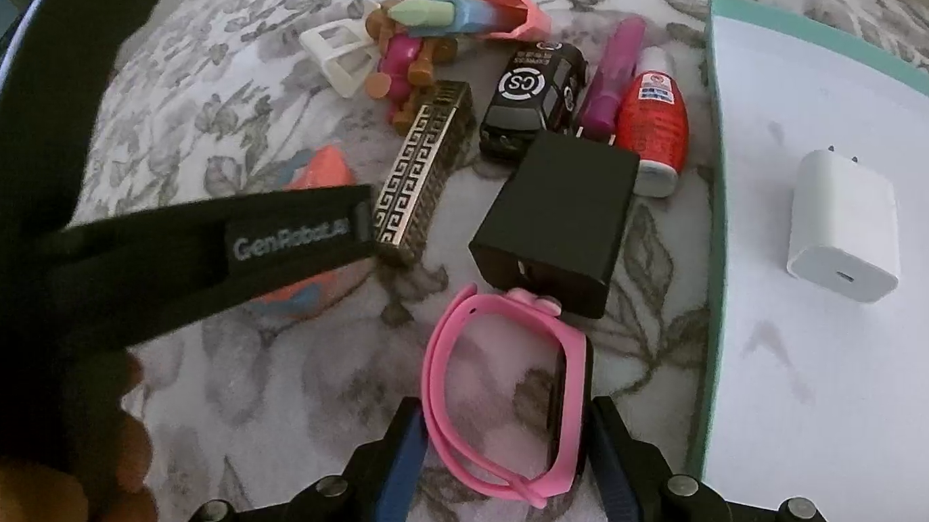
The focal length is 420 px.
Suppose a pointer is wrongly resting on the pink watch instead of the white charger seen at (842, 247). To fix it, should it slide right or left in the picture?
Right
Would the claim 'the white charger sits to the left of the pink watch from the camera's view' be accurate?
No
